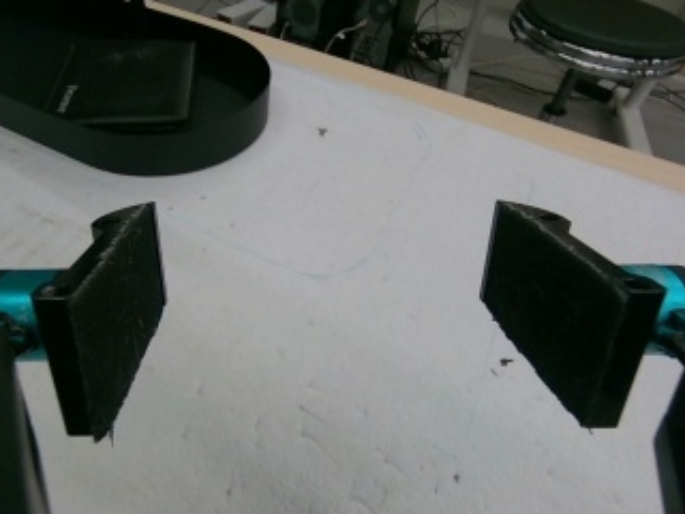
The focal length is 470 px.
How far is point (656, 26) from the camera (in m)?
0.85
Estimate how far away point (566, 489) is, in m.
0.18
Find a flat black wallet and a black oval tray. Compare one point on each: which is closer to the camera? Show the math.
Flat black wallet: at (120, 82), depth ≈ 32.4 cm
Black oval tray: at (155, 146), depth ≈ 26.9 cm
Depths: 26.9 < 32.4
Closer: black oval tray
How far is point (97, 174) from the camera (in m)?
0.28
